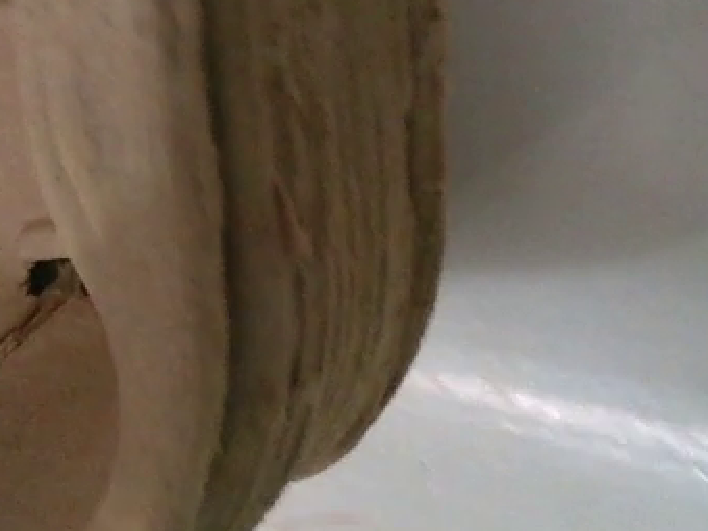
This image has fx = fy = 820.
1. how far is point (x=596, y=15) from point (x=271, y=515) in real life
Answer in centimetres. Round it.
11 cm
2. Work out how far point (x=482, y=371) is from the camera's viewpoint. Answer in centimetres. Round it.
14 cm
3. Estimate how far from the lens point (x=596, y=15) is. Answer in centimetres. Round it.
12 cm
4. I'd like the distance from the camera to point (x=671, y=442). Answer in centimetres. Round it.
13 cm
